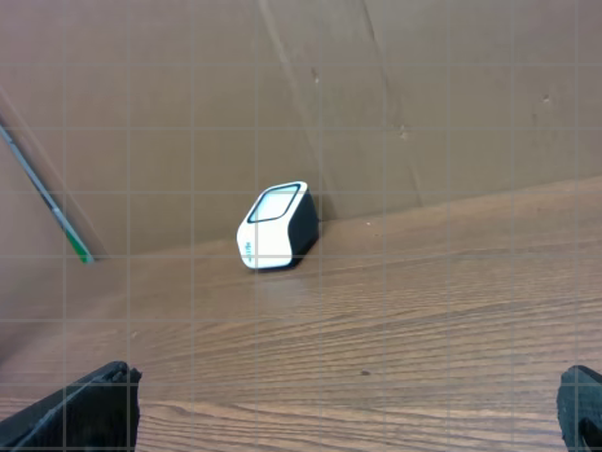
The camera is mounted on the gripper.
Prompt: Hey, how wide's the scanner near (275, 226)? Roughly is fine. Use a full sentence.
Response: The scanner near (275, 226) is roughly 5 in across.

